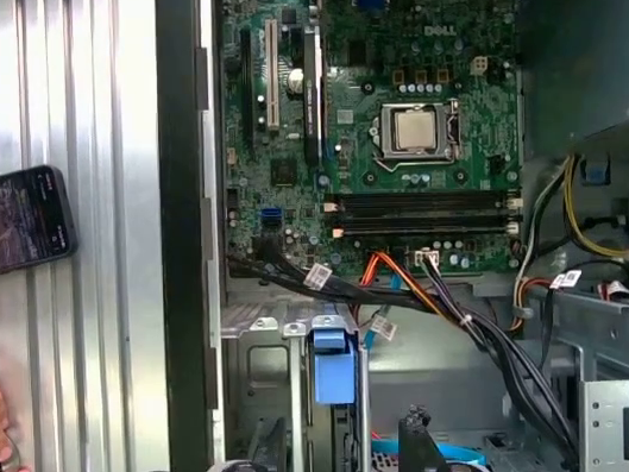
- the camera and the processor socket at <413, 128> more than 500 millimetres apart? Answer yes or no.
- no
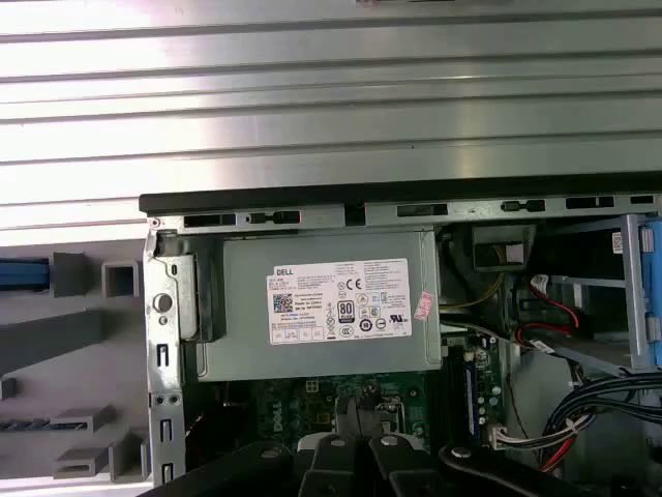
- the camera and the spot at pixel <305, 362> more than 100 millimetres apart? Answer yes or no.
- yes
